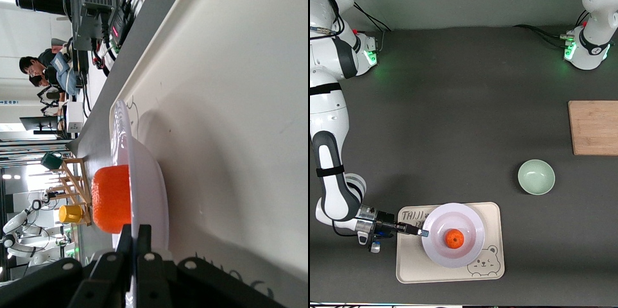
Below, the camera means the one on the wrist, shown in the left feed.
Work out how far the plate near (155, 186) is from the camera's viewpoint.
0.179 m

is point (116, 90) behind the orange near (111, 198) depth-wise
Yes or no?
yes

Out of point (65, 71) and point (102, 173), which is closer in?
point (102, 173)

